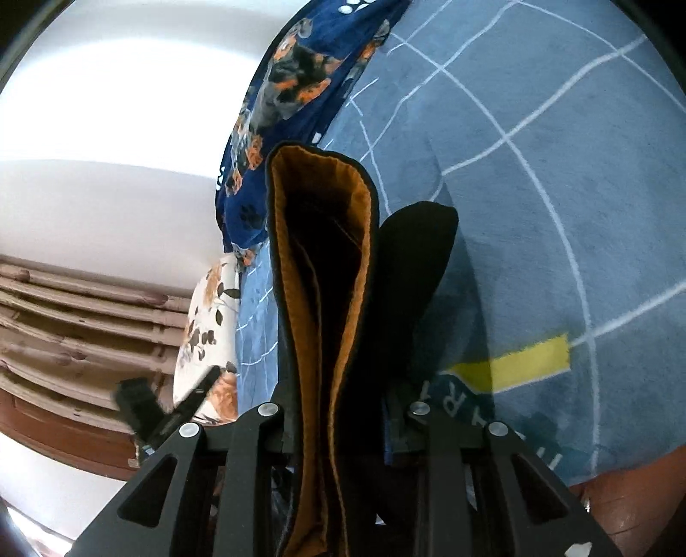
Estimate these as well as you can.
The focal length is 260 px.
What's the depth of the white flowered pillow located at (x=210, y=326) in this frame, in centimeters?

The estimated depth of the white flowered pillow located at (x=210, y=326) from the camera is 81 cm.

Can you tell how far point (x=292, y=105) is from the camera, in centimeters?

From the lens, point (x=292, y=105) is about 35 cm away.

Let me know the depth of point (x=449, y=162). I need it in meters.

Relative to the camera, point (x=449, y=162) sits at a depth of 0.16 m.

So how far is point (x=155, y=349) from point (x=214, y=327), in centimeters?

distance from point (x=155, y=349) to point (x=214, y=327) is roughly 49 cm

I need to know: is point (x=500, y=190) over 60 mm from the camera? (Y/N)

Y

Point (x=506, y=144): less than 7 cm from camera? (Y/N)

N

